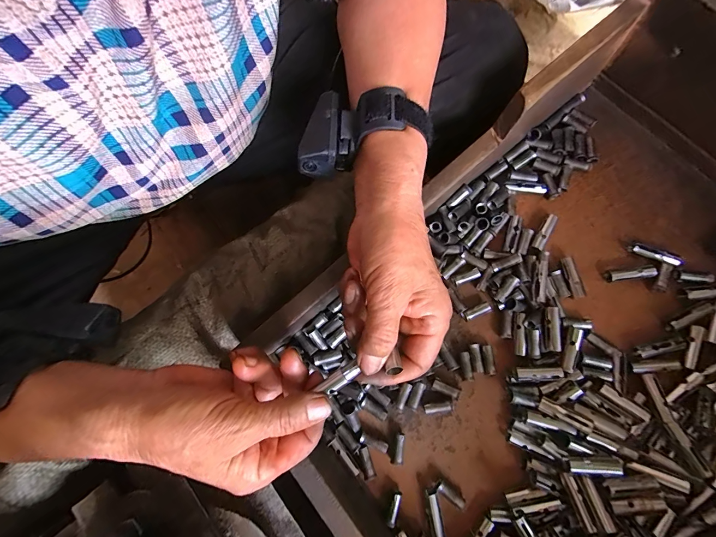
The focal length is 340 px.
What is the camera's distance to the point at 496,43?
0.975 feet

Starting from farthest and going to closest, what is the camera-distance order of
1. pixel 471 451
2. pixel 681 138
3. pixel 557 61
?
1. pixel 681 138
2. pixel 471 451
3. pixel 557 61

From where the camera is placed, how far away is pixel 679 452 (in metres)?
0.258

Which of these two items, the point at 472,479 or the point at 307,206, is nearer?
the point at 472,479

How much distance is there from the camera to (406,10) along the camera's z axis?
24.4 centimetres

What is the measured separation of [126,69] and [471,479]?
1.293 ft

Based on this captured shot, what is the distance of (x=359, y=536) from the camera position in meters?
0.235

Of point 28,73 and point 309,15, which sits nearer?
point 28,73

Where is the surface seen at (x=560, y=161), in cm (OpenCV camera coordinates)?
(19.8, -10.5, 32.8)

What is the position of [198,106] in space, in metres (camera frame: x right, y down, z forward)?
(-0.125, -0.128, 0.263)

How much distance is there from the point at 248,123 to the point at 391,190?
183 mm

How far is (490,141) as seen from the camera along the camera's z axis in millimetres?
289

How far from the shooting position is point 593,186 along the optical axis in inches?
12.92

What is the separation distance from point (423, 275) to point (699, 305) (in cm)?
26.5

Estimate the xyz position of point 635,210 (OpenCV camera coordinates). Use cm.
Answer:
(26.5, -5.6, 32.0)

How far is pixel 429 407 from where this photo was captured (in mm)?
291

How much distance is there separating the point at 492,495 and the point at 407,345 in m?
0.163

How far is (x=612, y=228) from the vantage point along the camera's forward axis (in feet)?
1.040

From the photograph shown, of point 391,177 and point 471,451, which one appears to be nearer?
point 391,177

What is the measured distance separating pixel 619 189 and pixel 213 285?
0.408 meters

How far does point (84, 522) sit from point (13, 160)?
0.823ft

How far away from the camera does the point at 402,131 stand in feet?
0.760

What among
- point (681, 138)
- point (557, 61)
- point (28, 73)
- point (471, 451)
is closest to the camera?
point (28, 73)
